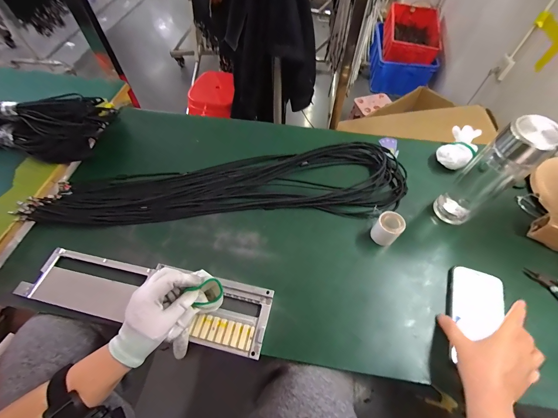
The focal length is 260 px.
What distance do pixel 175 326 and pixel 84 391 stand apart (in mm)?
119

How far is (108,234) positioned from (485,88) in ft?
5.41

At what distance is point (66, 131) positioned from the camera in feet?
1.71

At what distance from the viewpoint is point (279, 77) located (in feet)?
2.83

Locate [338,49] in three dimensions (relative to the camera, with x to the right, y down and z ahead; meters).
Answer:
(0.214, -0.578, 0.939)

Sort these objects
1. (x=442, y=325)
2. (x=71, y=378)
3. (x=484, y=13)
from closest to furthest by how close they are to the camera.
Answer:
(x=71, y=378) < (x=442, y=325) < (x=484, y=13)

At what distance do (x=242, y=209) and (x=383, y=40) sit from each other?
74.00 inches

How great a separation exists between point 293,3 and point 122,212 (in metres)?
0.68

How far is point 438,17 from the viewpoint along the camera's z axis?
180.5cm

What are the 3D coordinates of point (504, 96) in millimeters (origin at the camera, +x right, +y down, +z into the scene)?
(1010, -505, 1167)

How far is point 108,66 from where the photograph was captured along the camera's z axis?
2.779 feet

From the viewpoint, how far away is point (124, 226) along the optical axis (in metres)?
0.49

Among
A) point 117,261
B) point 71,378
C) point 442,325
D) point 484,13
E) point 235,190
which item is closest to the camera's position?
point 71,378

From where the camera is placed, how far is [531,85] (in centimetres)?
104.6

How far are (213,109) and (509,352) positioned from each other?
138.0 centimetres

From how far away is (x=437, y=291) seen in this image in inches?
17.54

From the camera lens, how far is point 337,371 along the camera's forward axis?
1.244 feet

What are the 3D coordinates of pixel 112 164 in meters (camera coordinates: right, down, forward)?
(-0.379, -0.100, 0.580)

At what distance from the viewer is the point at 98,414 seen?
31.5 centimetres

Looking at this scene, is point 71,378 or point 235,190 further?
point 235,190

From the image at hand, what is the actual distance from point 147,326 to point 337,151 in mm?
480

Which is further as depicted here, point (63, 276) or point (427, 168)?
point (427, 168)

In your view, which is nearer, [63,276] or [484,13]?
[63,276]
